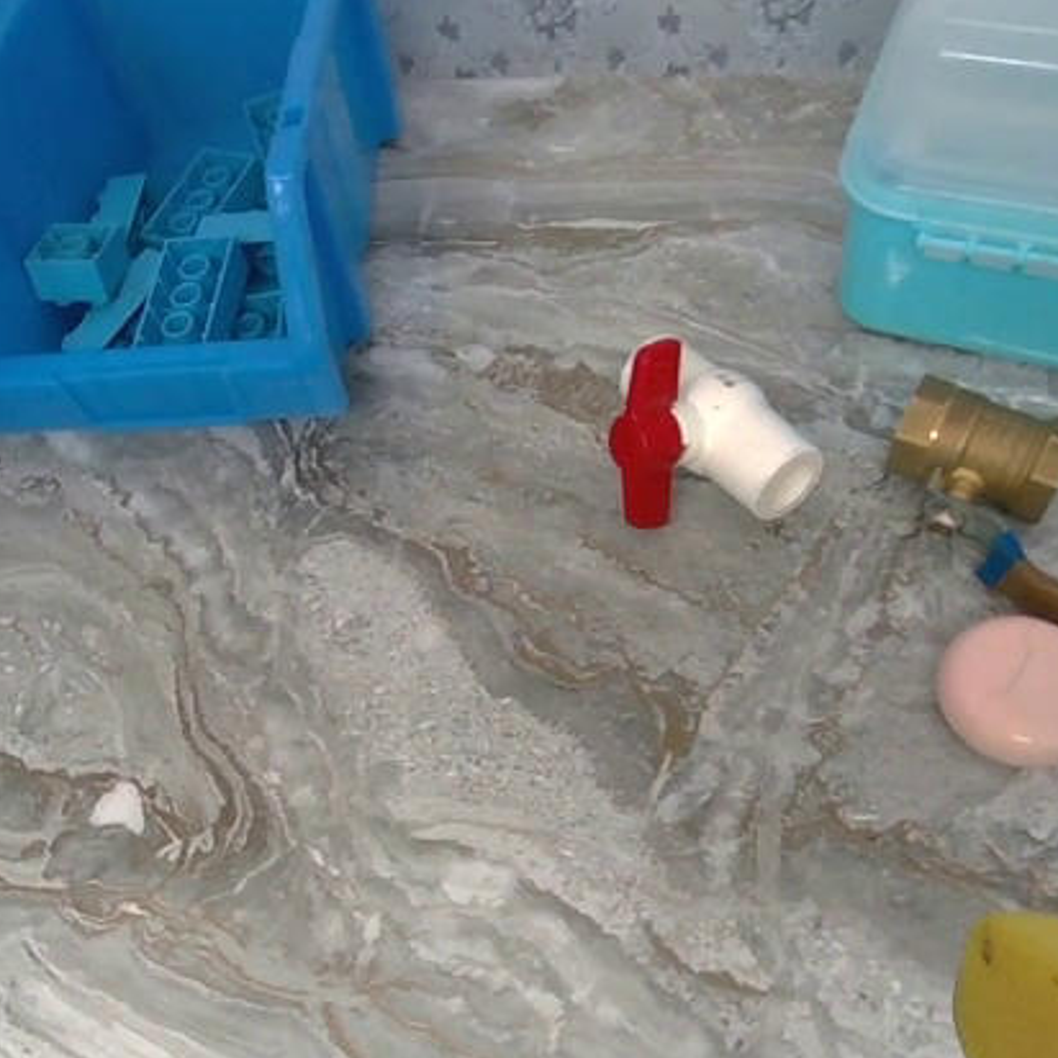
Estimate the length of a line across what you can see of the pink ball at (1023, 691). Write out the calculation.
Actual size: about 4.7 cm
Endpoints: (991, 757), (1056, 626)
Apparent size = sqrt((1056 - 991)^2 + (757 - 626)^2) = 146 px
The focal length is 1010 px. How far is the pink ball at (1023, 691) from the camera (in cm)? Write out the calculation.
Distance from the camera = focal length * actual size / apparent size = 1010 * 4.7 / 146 = 32.5 cm
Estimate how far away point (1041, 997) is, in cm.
8.2
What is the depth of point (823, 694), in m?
0.339
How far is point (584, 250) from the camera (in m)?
0.458
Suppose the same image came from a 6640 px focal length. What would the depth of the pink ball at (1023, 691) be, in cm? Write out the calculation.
Distance from the camera = focal length * actual size / apparent size = 6640 * 4.7 / 146 = 213.8 cm
